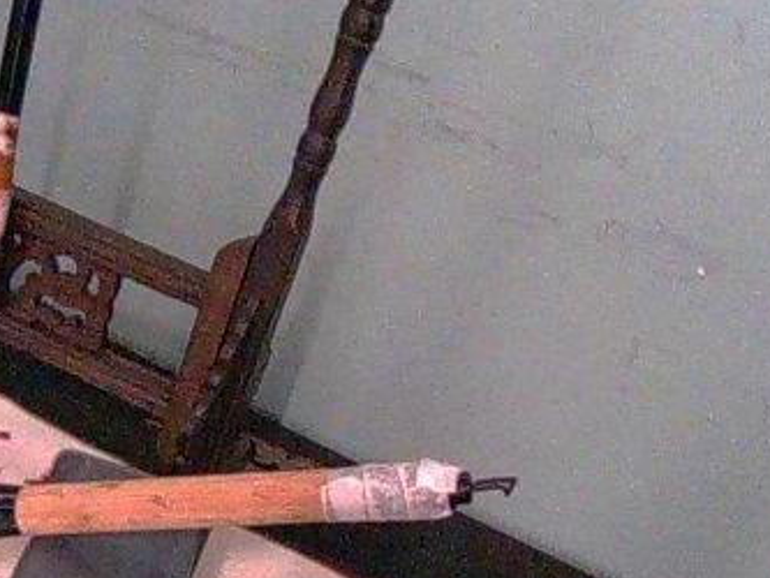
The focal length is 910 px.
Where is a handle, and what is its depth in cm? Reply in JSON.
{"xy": [410, 491], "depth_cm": 21.9}
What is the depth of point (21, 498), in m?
0.233
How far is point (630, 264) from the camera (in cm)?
39.1
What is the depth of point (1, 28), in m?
0.431
